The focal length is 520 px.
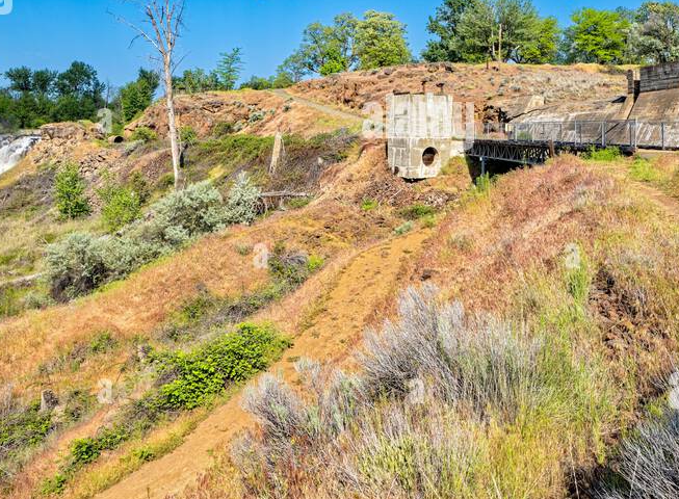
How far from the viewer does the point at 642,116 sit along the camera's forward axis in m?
24.7

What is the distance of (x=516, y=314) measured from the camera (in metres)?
5.82

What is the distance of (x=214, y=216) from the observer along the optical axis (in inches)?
927

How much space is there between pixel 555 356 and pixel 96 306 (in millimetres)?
14997

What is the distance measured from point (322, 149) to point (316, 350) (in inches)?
896

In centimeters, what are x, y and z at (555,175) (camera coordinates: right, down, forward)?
(665, -227, 1488)

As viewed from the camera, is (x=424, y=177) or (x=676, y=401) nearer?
(x=676, y=401)

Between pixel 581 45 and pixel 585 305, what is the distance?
6732 cm

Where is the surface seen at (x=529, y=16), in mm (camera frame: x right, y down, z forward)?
(23150, -28280, 56839)

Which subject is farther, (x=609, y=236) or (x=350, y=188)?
(x=350, y=188)

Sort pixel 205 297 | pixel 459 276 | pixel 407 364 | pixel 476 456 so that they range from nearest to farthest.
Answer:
pixel 476 456, pixel 407 364, pixel 459 276, pixel 205 297

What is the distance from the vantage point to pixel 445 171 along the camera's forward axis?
79.2 ft

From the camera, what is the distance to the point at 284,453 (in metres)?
4.83

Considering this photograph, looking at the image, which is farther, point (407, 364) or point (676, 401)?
point (407, 364)

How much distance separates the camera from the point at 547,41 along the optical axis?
5888 centimetres

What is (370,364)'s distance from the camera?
232 inches

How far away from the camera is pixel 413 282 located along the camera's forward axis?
12036 mm

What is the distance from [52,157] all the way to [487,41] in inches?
1827

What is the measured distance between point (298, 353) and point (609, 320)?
271 inches

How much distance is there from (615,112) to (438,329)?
88.7 feet

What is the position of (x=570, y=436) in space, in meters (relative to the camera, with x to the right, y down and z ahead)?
(1.60, 1.26, 3.58)

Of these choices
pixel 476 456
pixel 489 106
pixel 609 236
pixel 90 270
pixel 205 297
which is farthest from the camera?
pixel 489 106

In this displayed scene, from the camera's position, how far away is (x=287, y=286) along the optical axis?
55.1ft
